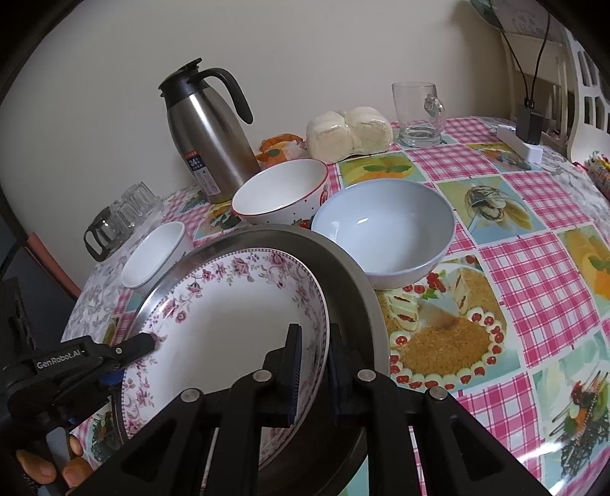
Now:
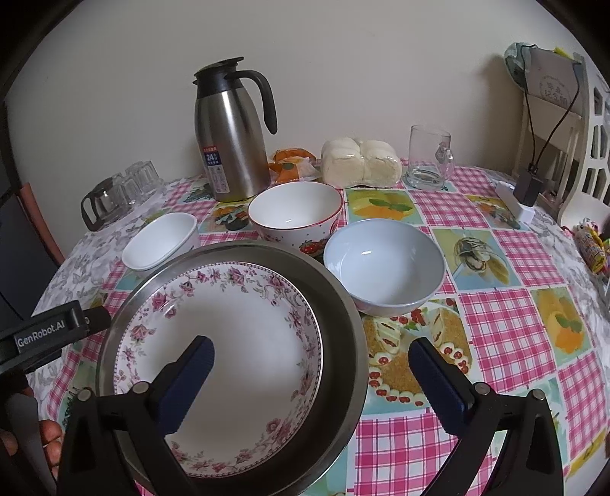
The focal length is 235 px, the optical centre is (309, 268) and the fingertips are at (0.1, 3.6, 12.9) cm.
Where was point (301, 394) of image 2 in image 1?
[309, 384]
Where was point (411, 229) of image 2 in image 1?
[410, 185]
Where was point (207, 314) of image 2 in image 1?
[217, 311]
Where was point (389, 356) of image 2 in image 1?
[407, 334]
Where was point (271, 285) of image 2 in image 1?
[274, 266]
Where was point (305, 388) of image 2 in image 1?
[313, 375]
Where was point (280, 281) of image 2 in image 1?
[282, 257]
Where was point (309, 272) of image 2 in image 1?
[307, 245]
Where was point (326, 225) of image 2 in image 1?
[313, 199]
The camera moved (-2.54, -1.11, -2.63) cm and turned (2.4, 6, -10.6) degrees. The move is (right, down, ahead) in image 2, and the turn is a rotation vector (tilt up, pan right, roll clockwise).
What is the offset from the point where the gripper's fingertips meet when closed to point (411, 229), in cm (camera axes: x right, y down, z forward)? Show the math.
In image 1: (410, 185)
Lens distortion: too large to triangulate
Estimated depth: about 22.9 cm
Right of the camera: about 10.8 cm
Down from the camera: about -4.2 cm
From the fingertips = (right, down, depth) - fingertips = (10.8, -4.2, 22.9) - (0.1, 3.6, 12.9) = (10.7, -7.8, 10.0) cm
Between the fingers? no
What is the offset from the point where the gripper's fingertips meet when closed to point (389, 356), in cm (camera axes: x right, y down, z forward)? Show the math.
In image 1: (407, 334)
Lens distortion: small
Without the rotation = (407, 334) rotated by (-2.4, -6, 10.6) degrees = (366, 357)
Disparity in x = 366 - 389 = -23 px
Pixels from centre = 366 - 309 = 57 px
Depth = (focal length * move right - pixels from centre * move ahead) / disparity = (235 * (-2.54) - 57 * (-2.63)) / (-23) = (-596.9 - (-149.91)) / (-23) = -446.99 / (-23) = 19.4 cm
Right of the camera: about 7.3 cm
Down from the camera: about 7.9 cm
From the fingertips = (right, down, depth) - fingertips = (7.3, 7.9, 19.4) - (0.1, 3.6, 12.9) = (7.2, 4.3, 6.5) cm
Between the fingers? no
